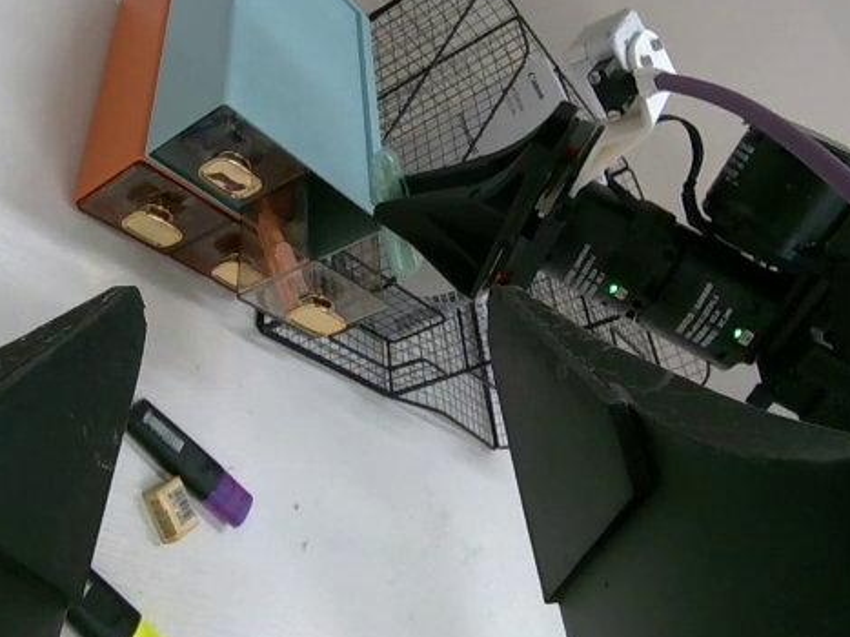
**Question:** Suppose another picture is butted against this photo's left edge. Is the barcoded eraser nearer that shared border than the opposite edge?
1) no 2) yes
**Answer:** 2)

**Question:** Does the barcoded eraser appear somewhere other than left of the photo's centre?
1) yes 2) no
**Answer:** 2)

